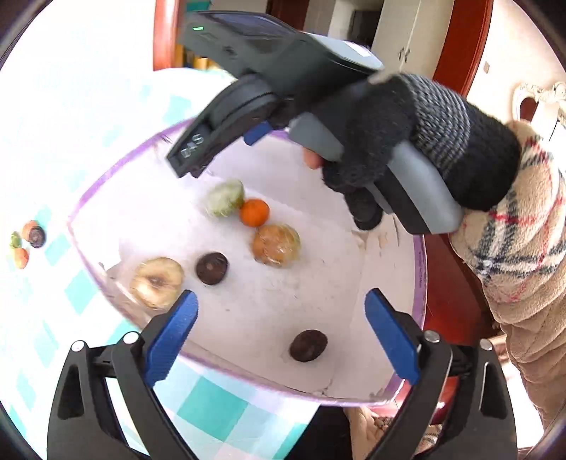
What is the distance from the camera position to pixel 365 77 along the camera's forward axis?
0.066 m

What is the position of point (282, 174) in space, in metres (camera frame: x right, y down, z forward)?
(0.001, -0.086, 0.314)

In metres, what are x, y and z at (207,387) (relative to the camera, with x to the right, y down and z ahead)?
(-0.071, 0.148, 0.161)

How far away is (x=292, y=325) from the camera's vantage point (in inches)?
8.55

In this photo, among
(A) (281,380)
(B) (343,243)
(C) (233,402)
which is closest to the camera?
(C) (233,402)

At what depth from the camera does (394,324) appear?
8.0 centimetres

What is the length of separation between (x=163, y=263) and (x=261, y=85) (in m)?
0.196

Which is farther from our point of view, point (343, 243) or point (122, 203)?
point (343, 243)

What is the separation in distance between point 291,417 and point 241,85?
0.256 metres

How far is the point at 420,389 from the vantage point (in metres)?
0.044

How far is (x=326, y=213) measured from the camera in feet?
1.082

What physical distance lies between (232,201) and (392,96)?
8.96 inches

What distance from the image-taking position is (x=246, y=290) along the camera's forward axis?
235mm

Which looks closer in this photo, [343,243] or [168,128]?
[168,128]

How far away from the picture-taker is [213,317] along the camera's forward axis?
0.682 feet

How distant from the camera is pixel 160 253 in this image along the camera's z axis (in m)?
0.239

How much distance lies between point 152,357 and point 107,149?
0.423m

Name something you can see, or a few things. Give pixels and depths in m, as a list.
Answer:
- pale apple (157, 283): 0.189 m
- green wrapped fruit (226, 198): 0.269 m
- wrapped brownish fruit (276, 244): 0.252 m
